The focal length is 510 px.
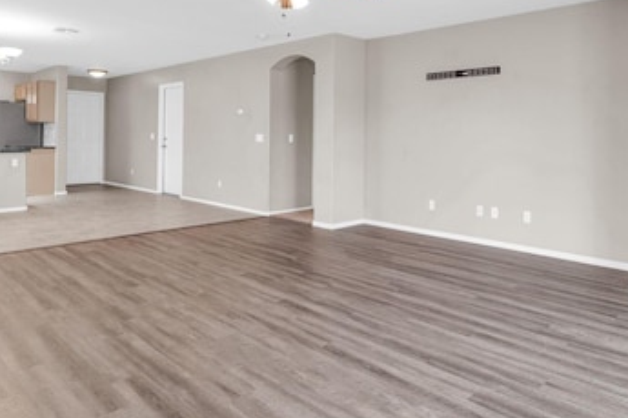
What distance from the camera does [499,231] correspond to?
5.50 m

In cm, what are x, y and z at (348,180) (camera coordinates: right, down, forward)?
(48, -40, 669)

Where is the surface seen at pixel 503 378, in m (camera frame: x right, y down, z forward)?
(0.97, 0.85, 2.66)

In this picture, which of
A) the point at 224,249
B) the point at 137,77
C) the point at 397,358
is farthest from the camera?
the point at 137,77

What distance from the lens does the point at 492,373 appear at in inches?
107

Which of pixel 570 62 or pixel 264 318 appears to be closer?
pixel 264 318

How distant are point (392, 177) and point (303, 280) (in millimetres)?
2661

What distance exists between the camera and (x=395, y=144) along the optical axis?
647cm

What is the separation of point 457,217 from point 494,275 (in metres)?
1.47

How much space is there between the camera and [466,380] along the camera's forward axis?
104 inches

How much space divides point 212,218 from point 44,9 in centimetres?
335

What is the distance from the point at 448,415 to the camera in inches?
92.2

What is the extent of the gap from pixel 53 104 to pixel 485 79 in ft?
26.5

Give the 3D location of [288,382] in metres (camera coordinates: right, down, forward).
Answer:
(-0.12, 0.84, 2.66)

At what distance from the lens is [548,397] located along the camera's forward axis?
2475 mm

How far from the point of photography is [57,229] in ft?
21.4

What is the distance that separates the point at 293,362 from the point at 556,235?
338 centimetres

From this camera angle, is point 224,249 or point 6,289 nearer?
point 6,289

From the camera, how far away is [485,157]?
552cm

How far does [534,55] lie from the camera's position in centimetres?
498

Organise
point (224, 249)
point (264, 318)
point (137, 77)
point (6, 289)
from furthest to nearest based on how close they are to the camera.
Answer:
point (137, 77)
point (224, 249)
point (6, 289)
point (264, 318)

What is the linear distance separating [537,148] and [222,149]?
5.05 metres

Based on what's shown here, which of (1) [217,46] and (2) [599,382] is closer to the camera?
(2) [599,382]
